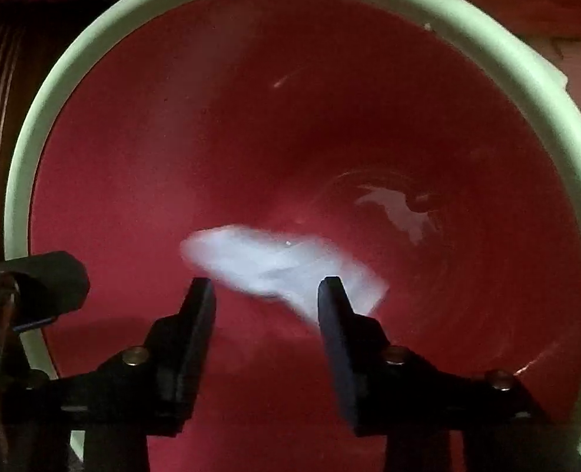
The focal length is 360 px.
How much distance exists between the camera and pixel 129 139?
0.170 meters

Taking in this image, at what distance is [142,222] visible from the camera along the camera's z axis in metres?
0.197

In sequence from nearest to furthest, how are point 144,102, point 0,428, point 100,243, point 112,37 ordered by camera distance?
1. point 0,428
2. point 112,37
3. point 144,102
4. point 100,243

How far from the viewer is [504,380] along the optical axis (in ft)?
0.247

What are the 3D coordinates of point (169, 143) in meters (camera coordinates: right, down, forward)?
(-0.063, -0.048, 0.179)

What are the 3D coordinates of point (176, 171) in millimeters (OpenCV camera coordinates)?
(-63, -35, 190)

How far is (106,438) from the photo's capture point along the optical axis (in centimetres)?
5.9

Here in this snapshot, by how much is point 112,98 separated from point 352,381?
15.7 cm

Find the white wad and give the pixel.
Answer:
(279, 264)

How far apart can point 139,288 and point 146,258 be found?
0.019 m

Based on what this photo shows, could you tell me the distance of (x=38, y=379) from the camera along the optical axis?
0.232ft

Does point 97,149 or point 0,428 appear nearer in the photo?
point 0,428

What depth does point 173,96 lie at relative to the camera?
0.520 ft

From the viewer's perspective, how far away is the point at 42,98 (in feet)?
0.439

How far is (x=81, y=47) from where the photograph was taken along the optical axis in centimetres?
12.2

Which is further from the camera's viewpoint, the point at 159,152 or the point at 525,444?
the point at 159,152

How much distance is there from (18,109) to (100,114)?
14.2cm

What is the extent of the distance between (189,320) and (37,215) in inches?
5.10
